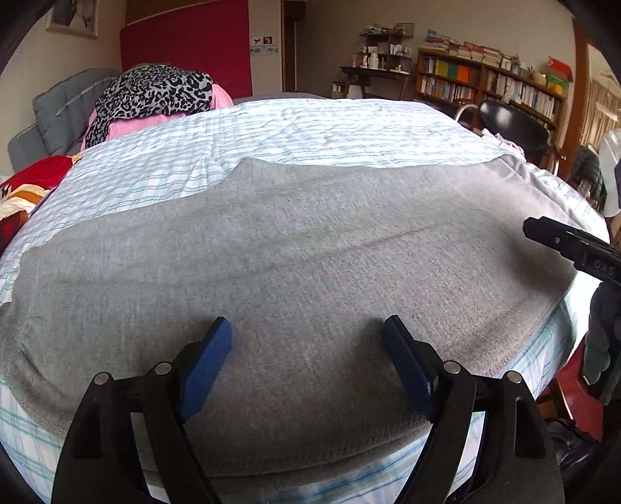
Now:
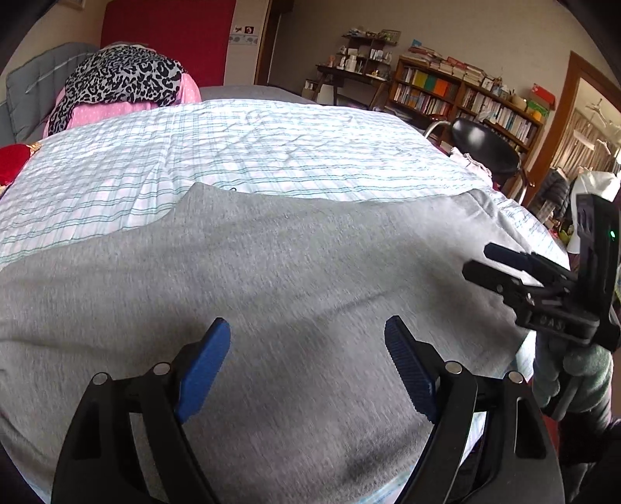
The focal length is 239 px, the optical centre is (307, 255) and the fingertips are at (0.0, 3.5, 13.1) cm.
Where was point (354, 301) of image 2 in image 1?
[401, 233]
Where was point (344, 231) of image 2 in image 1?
[386, 184]
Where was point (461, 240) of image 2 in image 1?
[497, 195]
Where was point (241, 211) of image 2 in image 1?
[289, 177]
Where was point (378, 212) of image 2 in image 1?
[415, 171]
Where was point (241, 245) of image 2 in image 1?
[292, 194]
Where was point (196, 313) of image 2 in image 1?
[251, 246]
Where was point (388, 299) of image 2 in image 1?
[433, 231]
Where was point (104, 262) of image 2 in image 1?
[160, 221]
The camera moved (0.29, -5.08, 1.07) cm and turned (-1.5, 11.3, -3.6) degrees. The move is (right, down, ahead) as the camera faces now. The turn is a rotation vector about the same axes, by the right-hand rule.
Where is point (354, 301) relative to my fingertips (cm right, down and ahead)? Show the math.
Match in image 1: (401, 233)
Lens distortion: small
With the camera's turn undone = (401, 233) rotated by (1.5, -11.3, 3.6) degrees = (351, 232)
Disparity in y = 232 − 301 = -69 px
Pixels from centre = 232 − 255 = -23 px
Depth = (focal length × move down − pixels from centre × move ahead) / disparity = (239 × (-5.08) − (-23) × 1.07) / (-69) = (-1214.12 − (-24.61)) / (-69) = -1189.51 / (-69) = 17.2 cm
Right of the camera = (x − centre x) × depth / focal length = (354 − 307) × 17.2 / 239 = 3.4 cm
Down from the camera = (y − centre y) × depth / focal length = (301 − 255) × 17.2 / 239 = 3.3 cm
Offset = (right, down, depth) − fingertips = (3.4, 3.3, 17.2) − (0.0, 3.5, 13.1) = (3.4, -0.2, 4.1) cm
If I closed now, would that point be between the fingertips? no
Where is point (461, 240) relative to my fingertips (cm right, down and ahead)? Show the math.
Match in image 1: (497, 195)
Lens distortion: too large to triangulate
Depth ≈ 26.5 cm
Right of the camera ≈ 20.1 cm
Down from the camera ≈ -2.0 cm
Offset = (right, down, depth) − fingertips = (20.1, -2.0, 26.5) − (0.0, 3.5, 13.1) = (20.1, -5.5, 13.4) cm
If I closed now, would that point be between the fingertips? no
